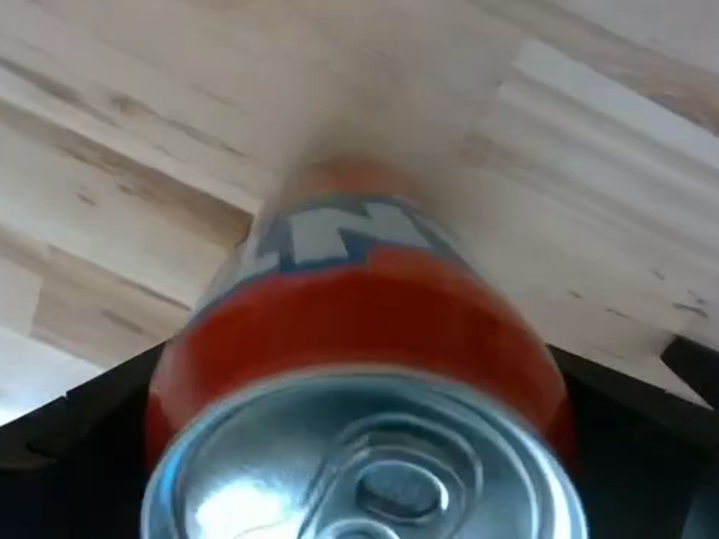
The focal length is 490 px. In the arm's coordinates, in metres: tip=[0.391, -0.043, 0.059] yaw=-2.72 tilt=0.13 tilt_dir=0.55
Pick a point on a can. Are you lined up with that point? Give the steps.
Can: pixel (357, 412)
Going straight down, the gripper lands at: (353, 358)
Offset right in the image ~ 0.002 m
Offset up in the image ~ 0.017 m, after correcting for the viewing angle (in raw pixels, the point is below the landing spot)
Image right, in the arm's axes = (cos(yaw), sin(yaw)) = (cos(-2.72), sin(-2.72)) = (-0.912, -0.409)
Image up, in the arm's axes = (-sin(yaw), cos(yaw)) = (0.409, -0.912)
Move = offset right * image right + offset up * image up = 0.002 * (-0.912, -0.409) + 0.017 * (0.409, -0.912) = (0.005, -0.016) m
Goal = tip + move = (0.391, -0.043) + (0.005, -0.016) = (0.396, -0.059) m
Distance to move = sqrt(0.005**2 + (-0.016)**2) = 0.017 m
Lined up (within 0.02 m)? 0.017 < 0.02, so yes
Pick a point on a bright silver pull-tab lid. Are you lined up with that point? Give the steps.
Bright silver pull-tab lid: pixel (357, 455)
Going straight down, the gripper lands at: (353, 358)
Offset right in the image ~ 0.002 m
Offset up in the image ~ 0.009 m, after correcting for the viewing angle (in raw pixels, the point is below the landing spot)
Image right, in the arm's axes = (cos(yaw), sin(yaw)) = (cos(-2.72), sin(-2.72)) = (-0.912, -0.409)
Image up, in the arm's axes = (-sin(yaw), cos(yaw)) = (0.409, -0.912)
Move = offset right * image right + offset up * image up = 0.002 * (-0.912, -0.409) + 0.009 * (0.409, -0.912) = (0.002, -0.009) m
Goal = tip + move = (0.391, -0.043) + (0.002, -0.009) = (0.393, -0.052) m
Distance to move = sqrt(0.002**2 + (-0.009)**2) = 0.009 m
Lined up (within 0.02 m)? 0.009 < 0.02, so yes
